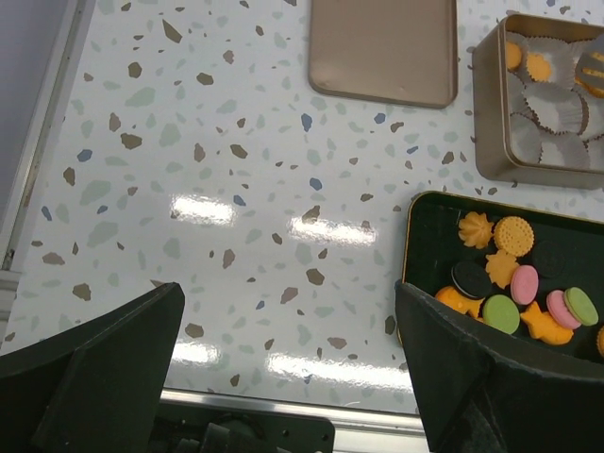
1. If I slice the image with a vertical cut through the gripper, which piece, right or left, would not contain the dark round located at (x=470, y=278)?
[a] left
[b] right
a
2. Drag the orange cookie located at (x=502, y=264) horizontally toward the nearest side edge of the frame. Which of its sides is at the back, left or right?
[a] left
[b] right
a
